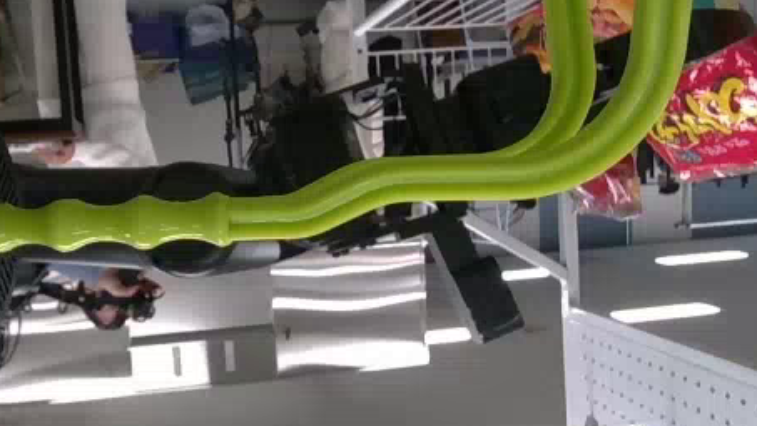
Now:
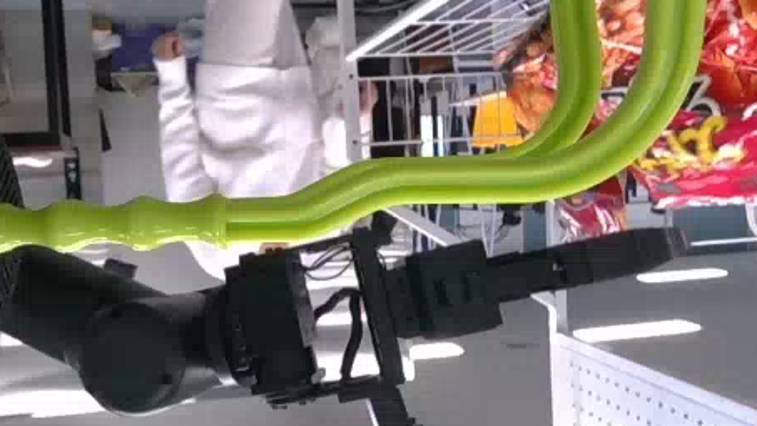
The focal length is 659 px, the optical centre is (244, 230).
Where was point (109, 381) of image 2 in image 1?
moved
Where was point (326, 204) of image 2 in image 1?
moved
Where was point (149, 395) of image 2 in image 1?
moved
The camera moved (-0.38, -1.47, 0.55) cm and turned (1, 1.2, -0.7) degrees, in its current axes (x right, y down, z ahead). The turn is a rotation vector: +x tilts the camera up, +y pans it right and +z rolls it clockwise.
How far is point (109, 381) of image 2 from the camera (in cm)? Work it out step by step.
In image 1: it moved, so can't triangulate
Depth ≈ 40.0 cm
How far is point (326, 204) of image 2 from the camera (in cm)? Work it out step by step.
In image 1: it moved, so can't triangulate
Depth ≈ 16.1 cm
